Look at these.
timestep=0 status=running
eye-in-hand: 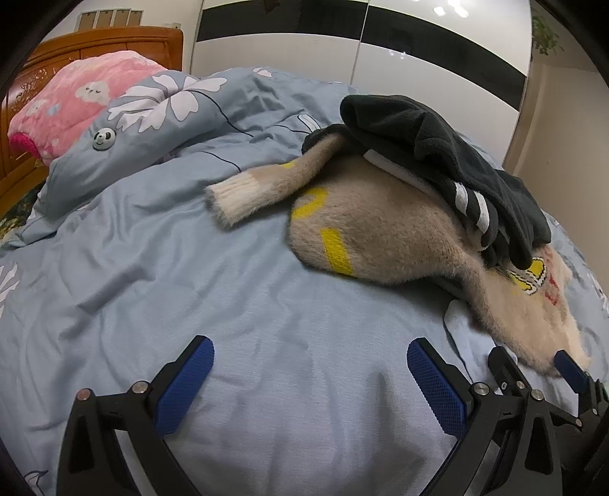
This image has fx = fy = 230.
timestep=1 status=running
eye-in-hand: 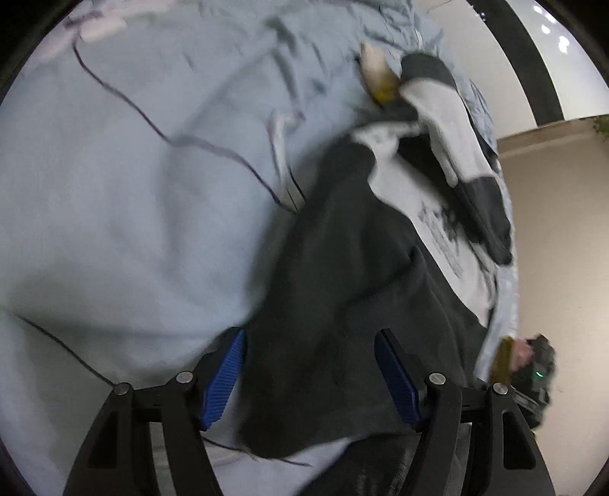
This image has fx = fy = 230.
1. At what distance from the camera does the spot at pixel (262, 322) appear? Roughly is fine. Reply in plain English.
Its depth is about 0.13 meters.
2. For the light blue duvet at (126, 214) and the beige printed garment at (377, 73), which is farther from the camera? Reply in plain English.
It's the beige printed garment.
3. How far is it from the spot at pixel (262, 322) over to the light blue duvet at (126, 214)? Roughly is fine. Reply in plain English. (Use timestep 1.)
That's roughly 0.10 meters.
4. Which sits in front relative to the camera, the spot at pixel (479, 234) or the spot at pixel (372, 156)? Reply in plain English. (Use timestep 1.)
The spot at pixel (372, 156) is the nearer one.
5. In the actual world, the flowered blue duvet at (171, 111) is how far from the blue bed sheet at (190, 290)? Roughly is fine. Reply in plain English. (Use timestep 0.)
They're about 0.26 meters apart.
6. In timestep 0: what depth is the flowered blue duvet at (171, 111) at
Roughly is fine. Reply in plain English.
Estimated at 0.23 meters.
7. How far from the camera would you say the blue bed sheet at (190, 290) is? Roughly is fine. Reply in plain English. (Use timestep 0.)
0.15 meters, roughly.
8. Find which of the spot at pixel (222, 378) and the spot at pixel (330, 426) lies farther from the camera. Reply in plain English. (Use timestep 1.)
I'd go with the spot at pixel (330, 426).
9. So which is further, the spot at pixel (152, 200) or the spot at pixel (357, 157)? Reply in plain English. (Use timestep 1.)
The spot at pixel (357, 157) lies farther out.
